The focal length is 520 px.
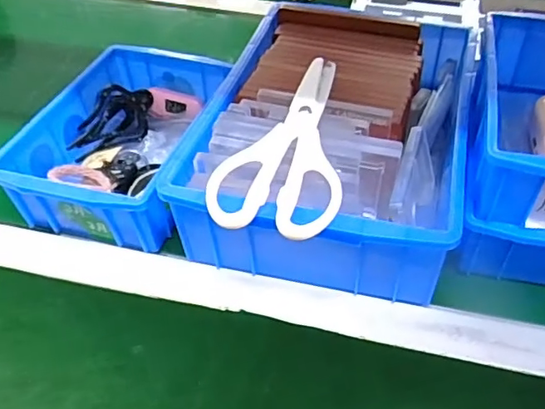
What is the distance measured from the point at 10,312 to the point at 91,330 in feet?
0.212

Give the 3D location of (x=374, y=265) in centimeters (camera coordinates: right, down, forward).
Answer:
(7.1, 4.3, 35.5)

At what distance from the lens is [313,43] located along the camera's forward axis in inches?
19.97

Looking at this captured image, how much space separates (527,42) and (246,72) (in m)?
0.236

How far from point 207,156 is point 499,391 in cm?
25.9

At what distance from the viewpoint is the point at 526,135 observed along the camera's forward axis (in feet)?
1.308

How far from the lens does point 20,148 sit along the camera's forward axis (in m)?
0.439

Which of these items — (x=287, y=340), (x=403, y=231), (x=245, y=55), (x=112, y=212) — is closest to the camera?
(x=403, y=231)

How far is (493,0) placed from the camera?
66.0cm

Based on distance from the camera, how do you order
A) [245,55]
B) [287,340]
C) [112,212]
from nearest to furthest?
1. [287,340]
2. [112,212]
3. [245,55]

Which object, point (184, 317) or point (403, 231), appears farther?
point (184, 317)

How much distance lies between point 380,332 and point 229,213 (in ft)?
0.442

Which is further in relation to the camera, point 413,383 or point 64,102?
point 64,102

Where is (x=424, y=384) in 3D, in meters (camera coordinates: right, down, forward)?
(0.101, 0.119, 0.326)

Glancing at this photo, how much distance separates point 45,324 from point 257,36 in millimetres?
302

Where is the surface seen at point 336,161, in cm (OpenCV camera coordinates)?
(4.7, -3.0, 37.9)

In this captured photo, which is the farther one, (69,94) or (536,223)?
(69,94)

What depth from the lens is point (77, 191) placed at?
385mm

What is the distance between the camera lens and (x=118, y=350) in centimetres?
36.1

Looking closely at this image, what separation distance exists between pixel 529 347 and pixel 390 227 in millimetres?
137

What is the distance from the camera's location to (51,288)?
1.323ft

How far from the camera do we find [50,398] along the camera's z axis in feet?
1.117

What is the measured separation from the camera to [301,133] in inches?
14.73
